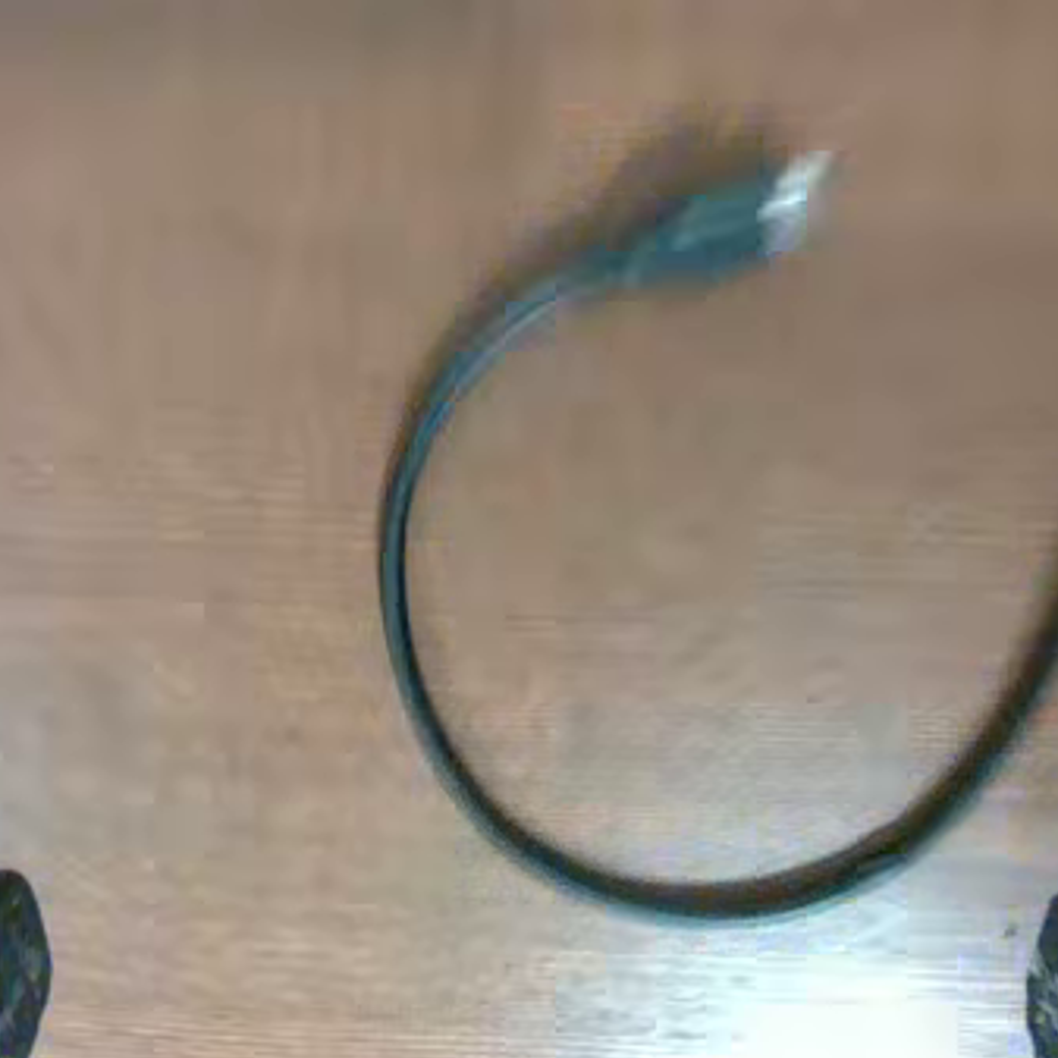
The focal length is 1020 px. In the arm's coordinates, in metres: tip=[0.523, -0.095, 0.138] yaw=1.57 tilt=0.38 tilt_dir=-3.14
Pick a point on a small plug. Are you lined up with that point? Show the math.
Small plug: pixel (733, 224)
Spot straight below the gripper: (548, 686)
Error right in the image ≈ 0.041 m
Error up in the image ≈ 0.105 m
Image right, in the arm's axes = (cos(yaw), sin(yaw)) = (cos(1.57), sin(1.57)) = (0.001, 1.000)
Image up, in the arm's axes = (-sin(yaw), cos(yaw)) = (-1.000, 0.001)
Move = error right · image right + error up · image up = 0.041 · (0.001, 1.000) + 0.105 · (-1.000, 0.001) = (-0.105, 0.041) m
Target = tip + move = (0.523, -0.095) + (-0.105, 0.041) = (0.418, -0.054) m
Length of the move = √((-0.105)² + 0.041²) = 0.113 m
Lined up (within 0.02 m)? 0.113 ≥ 0.02, so no
